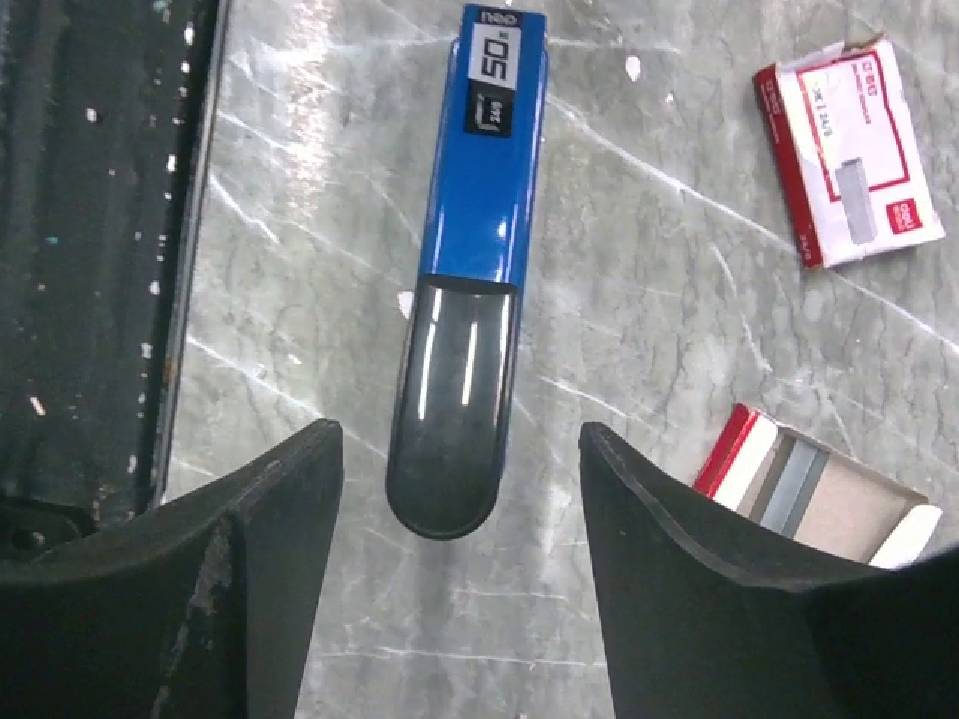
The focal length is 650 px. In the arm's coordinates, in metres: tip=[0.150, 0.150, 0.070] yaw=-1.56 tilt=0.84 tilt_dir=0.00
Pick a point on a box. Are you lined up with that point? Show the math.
Box: at (833, 108)
Where the gripper would land if lowered straight down: (458, 433)
Error right in the image ≈ 0.115 m
Error up in the image ≈ 0.094 m
Image right, in the arm's axes = (cos(yaw), sin(yaw)) = (cos(-1.56), sin(-1.56)) = (0.011, -1.000)
Image up, in the arm's axes = (-sin(yaw), cos(yaw)) = (1.000, 0.011)
Move = error right * image right + error up * image up = 0.115 * (0.011, -1.000) + 0.094 * (1.000, 0.011) = (0.095, -0.114) m
Goal = tip + move = (0.150, 0.150) + (0.095, -0.114) = (0.245, 0.036) m
Distance to move = sqrt(0.095^2 + (-0.114)^2) = 0.148 m
Lined up (within 0.02 m)? 0.148 >= 0.02, so no
